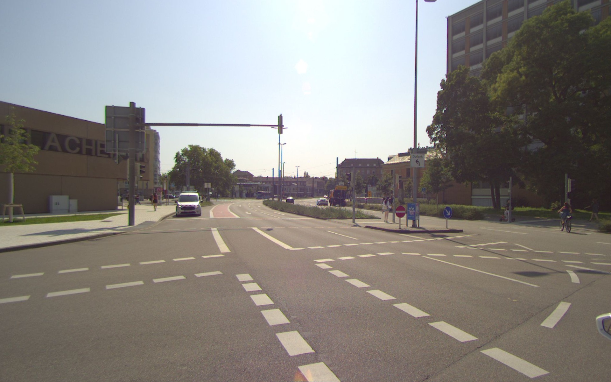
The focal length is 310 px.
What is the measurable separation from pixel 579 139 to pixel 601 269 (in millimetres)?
29843

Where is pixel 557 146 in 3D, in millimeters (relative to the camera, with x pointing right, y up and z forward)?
(23296, 4226, 29245)

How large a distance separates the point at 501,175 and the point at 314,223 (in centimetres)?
2385

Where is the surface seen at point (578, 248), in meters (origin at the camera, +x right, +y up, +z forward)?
(8.92, -1.75, 10.34)

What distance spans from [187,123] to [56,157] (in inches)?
600

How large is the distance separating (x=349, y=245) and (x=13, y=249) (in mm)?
9368

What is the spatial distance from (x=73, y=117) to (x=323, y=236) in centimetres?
2573

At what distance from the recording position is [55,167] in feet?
81.2

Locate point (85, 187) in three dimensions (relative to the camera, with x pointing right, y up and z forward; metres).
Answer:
(-19.12, 0.48, 26.95)

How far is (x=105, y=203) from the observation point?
2858 centimetres

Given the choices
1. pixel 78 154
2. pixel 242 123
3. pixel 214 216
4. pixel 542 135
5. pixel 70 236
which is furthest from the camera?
pixel 542 135

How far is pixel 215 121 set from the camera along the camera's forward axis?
17.7m

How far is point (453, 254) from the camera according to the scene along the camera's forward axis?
333 inches

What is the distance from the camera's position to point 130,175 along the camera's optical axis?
16.3m

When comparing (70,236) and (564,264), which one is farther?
(70,236)

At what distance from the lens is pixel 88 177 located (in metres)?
27.2

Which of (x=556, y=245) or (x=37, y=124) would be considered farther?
(x=37, y=124)

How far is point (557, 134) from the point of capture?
97.1 feet

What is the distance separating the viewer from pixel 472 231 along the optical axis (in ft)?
48.8

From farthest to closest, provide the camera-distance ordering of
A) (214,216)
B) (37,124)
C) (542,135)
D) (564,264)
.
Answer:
(542,135) → (37,124) → (214,216) → (564,264)

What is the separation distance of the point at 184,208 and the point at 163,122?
26.4 ft

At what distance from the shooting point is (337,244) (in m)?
9.84

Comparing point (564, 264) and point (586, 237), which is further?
point (586, 237)
